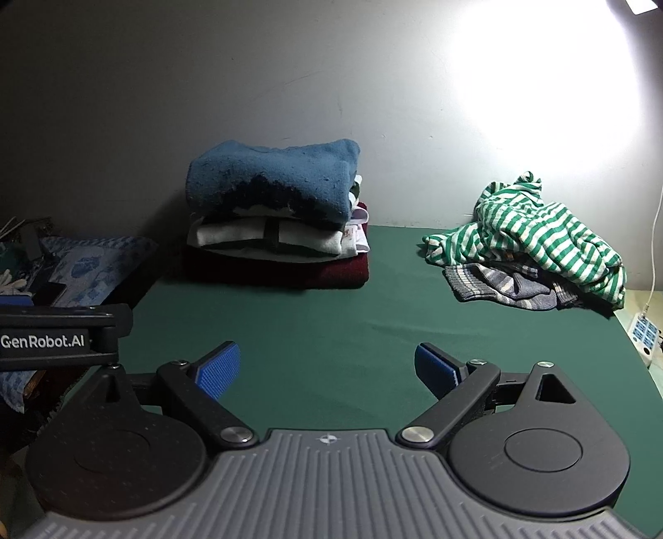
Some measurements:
**Question:** From this vantage point, how far off is the spot at pixel (176, 72)? (in cm) Tell me briefly.
**Answer:** Estimated at 45.3 cm.

**Question:** please estimate depth for the spot at pixel (434, 191)
(in cm) Tell me briefly.
**Answer:** Depth: 55.6 cm.

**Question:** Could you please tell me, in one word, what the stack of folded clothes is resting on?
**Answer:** Table

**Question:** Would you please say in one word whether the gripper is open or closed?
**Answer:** Open

**Question:** Now determine: the striped garment located at (535, 232) or the spot at pixel (172, 189), which is farther from the camera? Answer in a sentence.
**Answer:** The spot at pixel (172, 189) is deeper.

**Question:** Depth estimate for the spot at pixel (398, 254), please. (in cm) Answer in a sentence.
**Answer:** That's 51.4 cm.

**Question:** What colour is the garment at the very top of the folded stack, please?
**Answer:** Blue with black

